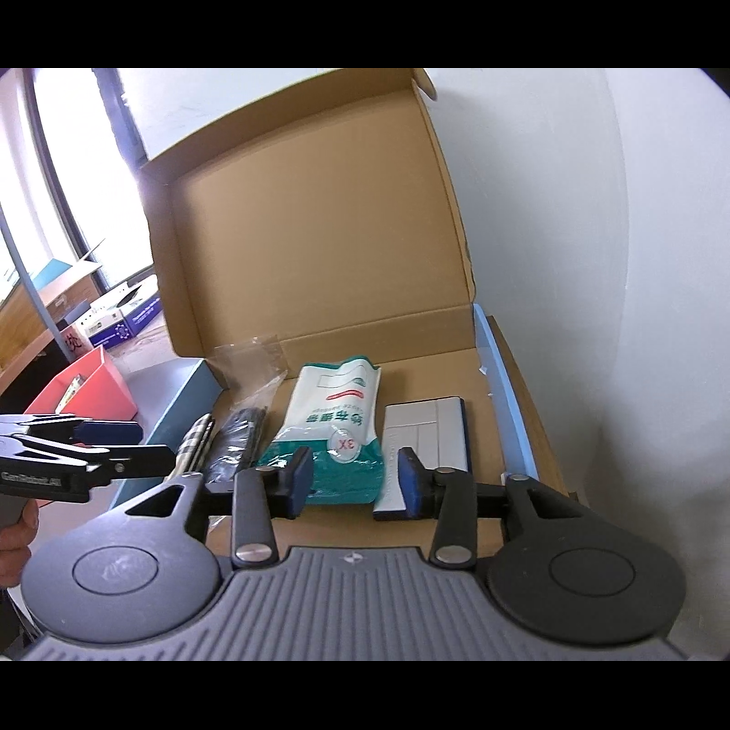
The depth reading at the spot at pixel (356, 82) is 24 centimetres.
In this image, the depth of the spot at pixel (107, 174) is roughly 113 centimetres.
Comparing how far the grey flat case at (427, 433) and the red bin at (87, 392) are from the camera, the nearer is the grey flat case.
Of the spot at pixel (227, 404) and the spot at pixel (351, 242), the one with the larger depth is the spot at pixel (227, 404).
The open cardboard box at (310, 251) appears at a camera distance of 33 centimetres.
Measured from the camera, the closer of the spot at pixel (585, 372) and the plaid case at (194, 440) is the plaid case at (194, 440).
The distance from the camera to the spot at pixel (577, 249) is 33 centimetres.
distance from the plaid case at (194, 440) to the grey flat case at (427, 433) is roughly 21 centimetres
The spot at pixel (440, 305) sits 32 centimetres from the camera.
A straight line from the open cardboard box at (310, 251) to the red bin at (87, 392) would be 32 centimetres long.
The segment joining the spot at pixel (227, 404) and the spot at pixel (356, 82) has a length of 38 centimetres.
